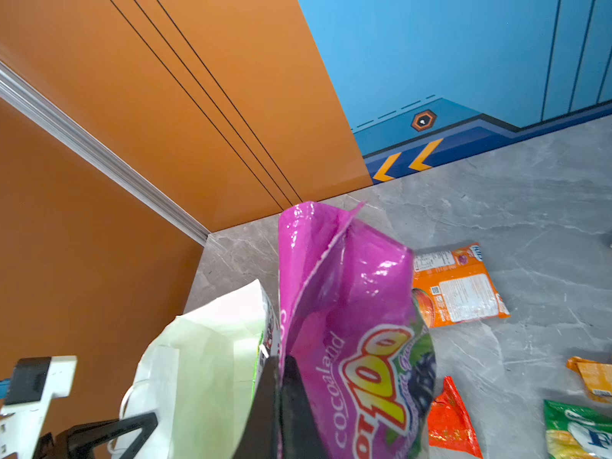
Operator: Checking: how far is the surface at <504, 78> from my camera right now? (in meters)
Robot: 0.48
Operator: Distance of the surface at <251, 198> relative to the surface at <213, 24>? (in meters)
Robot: 0.42
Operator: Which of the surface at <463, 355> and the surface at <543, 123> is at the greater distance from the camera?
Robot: surface at <543, 123>
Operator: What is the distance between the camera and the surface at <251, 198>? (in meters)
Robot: 0.77
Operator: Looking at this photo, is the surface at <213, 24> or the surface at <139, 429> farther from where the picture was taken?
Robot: surface at <213, 24>
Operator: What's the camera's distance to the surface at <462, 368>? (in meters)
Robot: 0.41
